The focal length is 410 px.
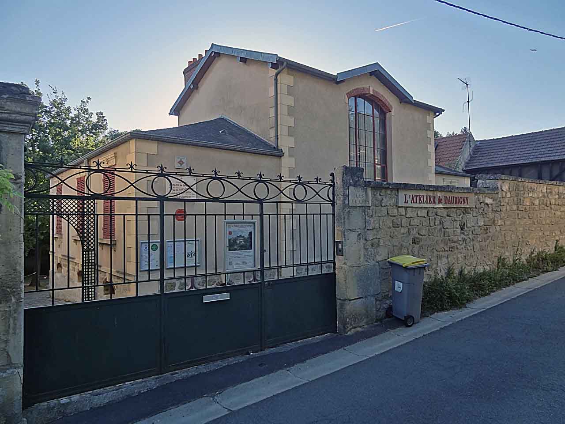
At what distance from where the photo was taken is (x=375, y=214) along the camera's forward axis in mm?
6758

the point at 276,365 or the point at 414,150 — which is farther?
the point at 414,150

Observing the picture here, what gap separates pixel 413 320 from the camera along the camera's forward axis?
6559 millimetres

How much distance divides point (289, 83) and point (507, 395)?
8081 mm

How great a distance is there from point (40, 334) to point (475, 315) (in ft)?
21.5

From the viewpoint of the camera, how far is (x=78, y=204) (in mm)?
4883

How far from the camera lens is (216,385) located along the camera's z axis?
14.7 feet

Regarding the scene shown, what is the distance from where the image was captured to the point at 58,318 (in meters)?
4.05

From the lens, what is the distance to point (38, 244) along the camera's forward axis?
13.0 feet

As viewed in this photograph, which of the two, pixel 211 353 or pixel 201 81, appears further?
pixel 201 81

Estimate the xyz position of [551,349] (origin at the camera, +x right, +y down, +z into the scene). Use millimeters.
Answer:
(3558, 1815, 5371)

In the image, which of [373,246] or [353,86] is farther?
[353,86]

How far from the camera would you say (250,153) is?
9273mm

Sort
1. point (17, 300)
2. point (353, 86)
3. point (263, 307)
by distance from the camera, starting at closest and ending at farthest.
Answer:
point (17, 300) → point (263, 307) → point (353, 86)

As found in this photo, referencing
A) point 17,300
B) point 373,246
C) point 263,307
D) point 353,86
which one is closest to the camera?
point 17,300

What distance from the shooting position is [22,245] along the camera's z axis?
363 cm

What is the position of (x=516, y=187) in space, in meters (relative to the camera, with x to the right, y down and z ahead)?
(6.05, -0.63, 10.53)

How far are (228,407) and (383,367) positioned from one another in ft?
6.54

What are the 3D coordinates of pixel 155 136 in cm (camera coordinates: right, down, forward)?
(-242, -144, 775)

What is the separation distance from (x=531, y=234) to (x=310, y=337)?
321 inches

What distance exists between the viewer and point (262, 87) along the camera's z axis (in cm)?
1041

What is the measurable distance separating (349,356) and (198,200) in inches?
111

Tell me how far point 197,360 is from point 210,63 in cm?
984
